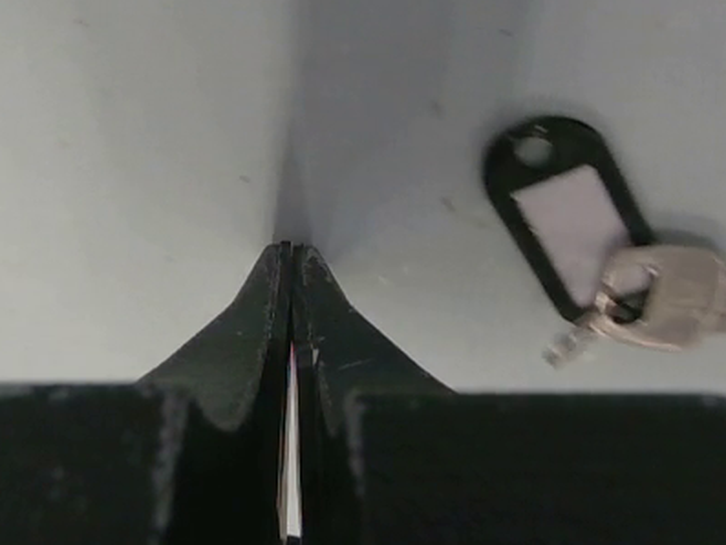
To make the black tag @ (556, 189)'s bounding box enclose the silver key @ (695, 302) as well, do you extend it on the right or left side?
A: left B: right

B: right

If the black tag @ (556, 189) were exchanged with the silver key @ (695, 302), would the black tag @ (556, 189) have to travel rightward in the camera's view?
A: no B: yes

B: yes

